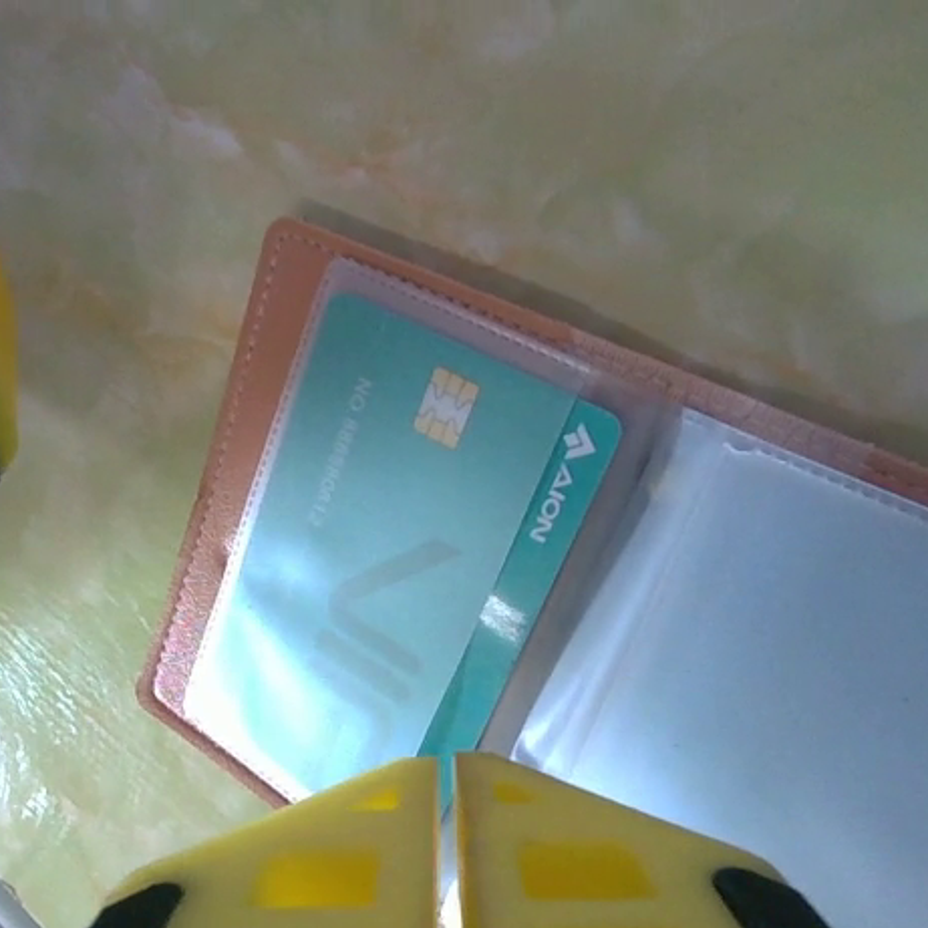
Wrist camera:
### Give the 3D coordinates of the teal credit card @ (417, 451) relative to the camera origin, in inches, with the axis convention x right, y up, z backward.
(-0.1, 0.2, -5.1)

